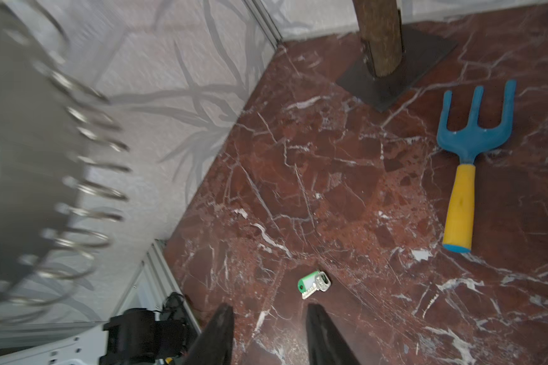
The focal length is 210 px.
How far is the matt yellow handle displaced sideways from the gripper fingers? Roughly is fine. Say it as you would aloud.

Two hundred twenty-eight millimetres to the right

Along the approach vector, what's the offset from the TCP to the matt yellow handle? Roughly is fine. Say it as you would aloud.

One hundred fifty-seven millimetres

